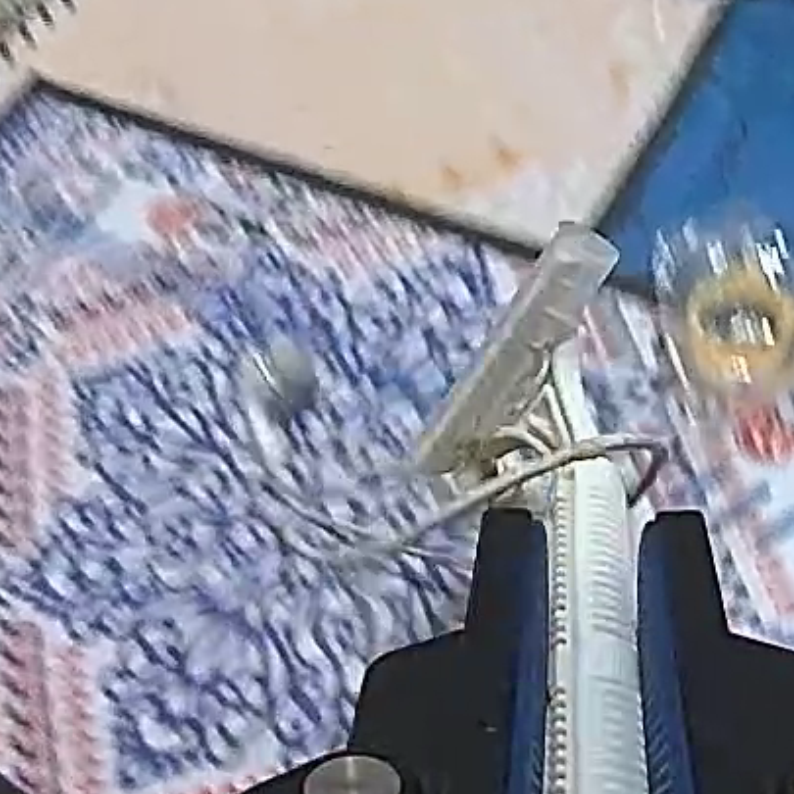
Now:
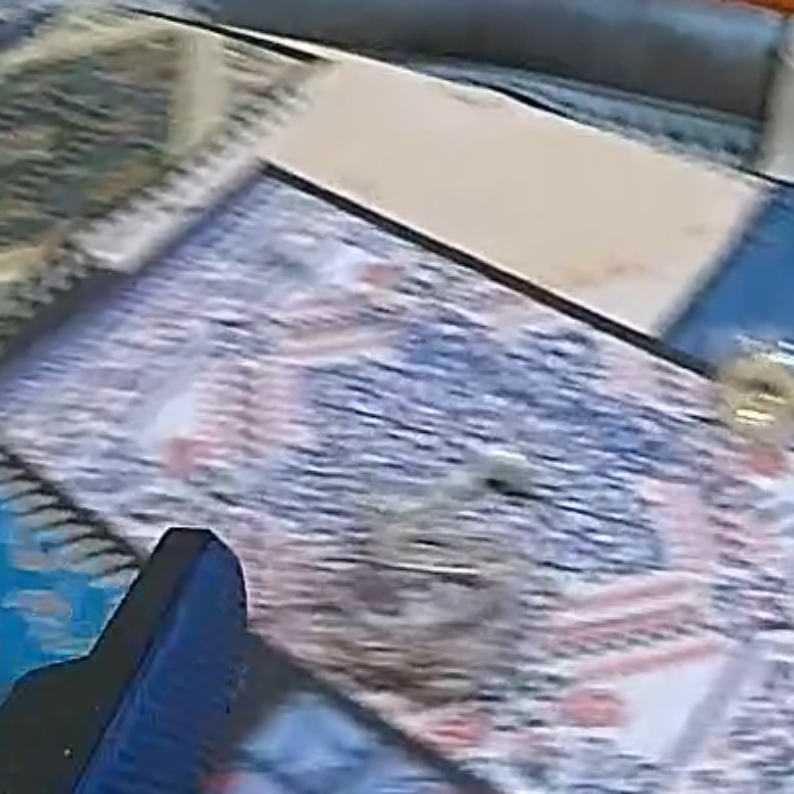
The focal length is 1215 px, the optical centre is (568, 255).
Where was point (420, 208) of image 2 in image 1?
[234, 107]
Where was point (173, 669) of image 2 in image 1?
on the gripper
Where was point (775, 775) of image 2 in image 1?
out of view
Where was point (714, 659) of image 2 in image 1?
hidden
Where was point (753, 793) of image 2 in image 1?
out of view
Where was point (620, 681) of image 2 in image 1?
out of view
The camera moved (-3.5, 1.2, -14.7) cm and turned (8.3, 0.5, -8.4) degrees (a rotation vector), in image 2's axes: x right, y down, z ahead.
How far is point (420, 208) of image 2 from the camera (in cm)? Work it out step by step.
Match in image 1: (234, 107)
Lens distortion: too large to triangulate
Depth by eye ≈ 48.5 cm
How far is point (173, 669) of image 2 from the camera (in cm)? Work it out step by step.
Match in image 1: it moves with the camera, so can't triangulate
Depth by eye ≈ 10.2 cm
